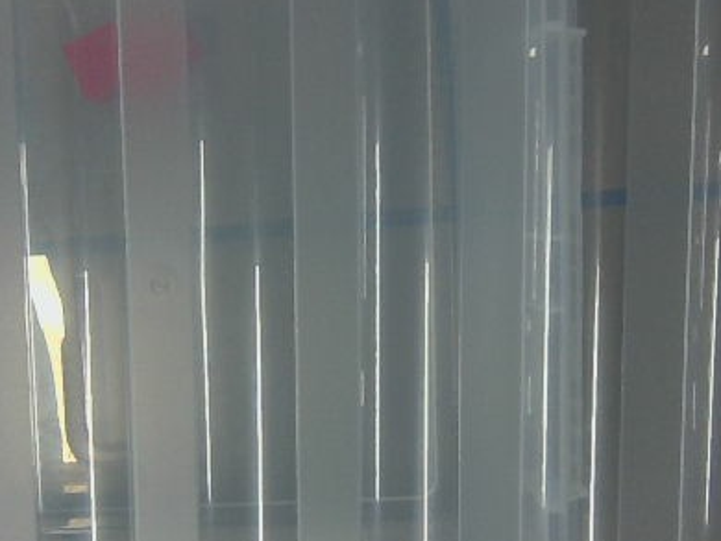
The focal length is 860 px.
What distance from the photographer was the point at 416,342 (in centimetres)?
31.9

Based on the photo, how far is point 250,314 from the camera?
321 millimetres

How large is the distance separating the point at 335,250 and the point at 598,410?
11.5cm

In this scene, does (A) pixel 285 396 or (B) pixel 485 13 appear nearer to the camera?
(B) pixel 485 13

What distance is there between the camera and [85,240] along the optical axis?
0.321 m

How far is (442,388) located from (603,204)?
3.57 inches

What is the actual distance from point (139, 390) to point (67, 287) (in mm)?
46

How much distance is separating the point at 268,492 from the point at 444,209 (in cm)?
12.5

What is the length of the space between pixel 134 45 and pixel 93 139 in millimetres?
37

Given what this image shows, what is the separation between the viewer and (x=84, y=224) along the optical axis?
0.320m

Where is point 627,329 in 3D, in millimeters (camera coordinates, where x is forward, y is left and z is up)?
(313, -99, -22)

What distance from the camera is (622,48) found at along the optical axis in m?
0.302

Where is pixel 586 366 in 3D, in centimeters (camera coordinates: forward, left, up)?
(31.7, -8.5, -3.6)

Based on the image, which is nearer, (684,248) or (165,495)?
(684,248)

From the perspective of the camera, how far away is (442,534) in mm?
328

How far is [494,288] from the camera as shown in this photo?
1.035 feet

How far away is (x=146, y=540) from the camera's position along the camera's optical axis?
13.17 inches

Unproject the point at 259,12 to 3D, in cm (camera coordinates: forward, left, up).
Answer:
(30.8, 3.6, 9.2)

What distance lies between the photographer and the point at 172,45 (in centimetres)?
31.1
